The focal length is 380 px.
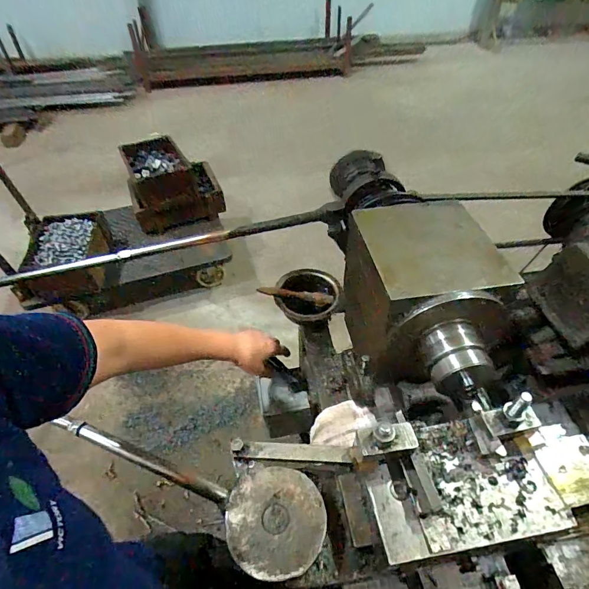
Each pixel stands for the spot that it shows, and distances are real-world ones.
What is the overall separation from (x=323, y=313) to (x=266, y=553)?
1.441 feet

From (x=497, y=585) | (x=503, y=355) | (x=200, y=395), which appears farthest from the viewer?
(x=200, y=395)

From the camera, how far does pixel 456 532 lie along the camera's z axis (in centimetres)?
34.5

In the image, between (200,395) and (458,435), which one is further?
(200,395)

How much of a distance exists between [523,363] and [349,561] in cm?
45.2

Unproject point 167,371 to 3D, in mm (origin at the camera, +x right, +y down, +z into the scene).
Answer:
(-512, 310, 1541)

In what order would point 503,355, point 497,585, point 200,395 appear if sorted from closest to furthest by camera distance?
1. point 497,585
2. point 503,355
3. point 200,395

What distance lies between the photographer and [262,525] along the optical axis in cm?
37.9

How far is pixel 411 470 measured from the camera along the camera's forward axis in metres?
0.366

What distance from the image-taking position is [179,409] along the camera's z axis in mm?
1438

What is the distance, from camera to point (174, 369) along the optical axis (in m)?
1.541

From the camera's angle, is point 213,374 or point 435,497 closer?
point 435,497

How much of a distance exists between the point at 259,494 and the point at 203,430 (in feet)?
3.427

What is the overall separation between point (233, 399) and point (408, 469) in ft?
3.804

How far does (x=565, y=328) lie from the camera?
1.960ft

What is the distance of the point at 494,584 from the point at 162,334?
0.436m

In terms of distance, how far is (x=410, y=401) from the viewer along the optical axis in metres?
0.553

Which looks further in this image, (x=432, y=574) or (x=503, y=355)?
(x=503, y=355)

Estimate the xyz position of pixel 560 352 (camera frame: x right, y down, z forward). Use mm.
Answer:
(425, 93, 610)

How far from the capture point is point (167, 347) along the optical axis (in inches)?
19.32

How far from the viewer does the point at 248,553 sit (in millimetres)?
362

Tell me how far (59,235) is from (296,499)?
5.125 feet

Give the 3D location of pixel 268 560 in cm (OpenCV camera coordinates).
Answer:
(-2.4, 24.8, 35.7)
